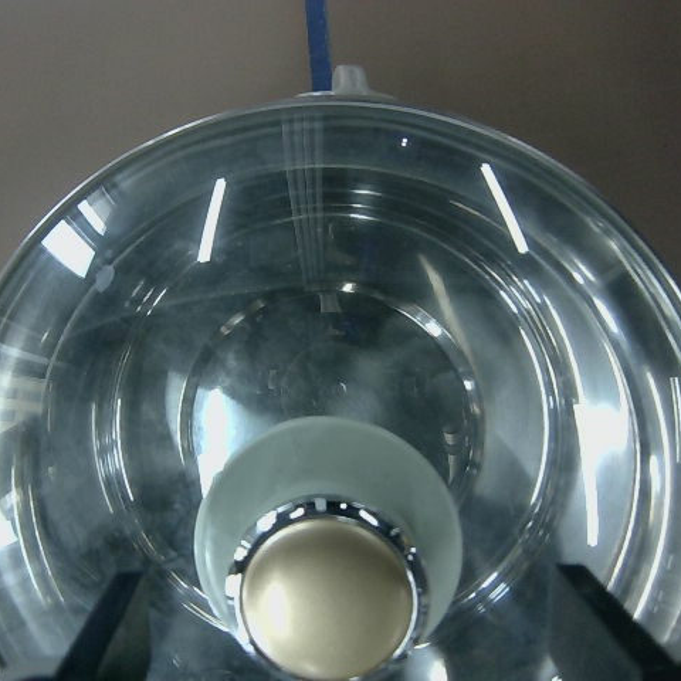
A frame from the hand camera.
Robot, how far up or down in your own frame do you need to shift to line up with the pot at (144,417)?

Measured in the wrist cam image, the pot's vertical distance from the end effector's aim line is 1.7 centimeters up.

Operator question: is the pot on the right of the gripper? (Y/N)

N

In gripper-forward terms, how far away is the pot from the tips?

The forward offset of the pot from the gripper's fingertips along the tool axis is 11.1 centimeters.

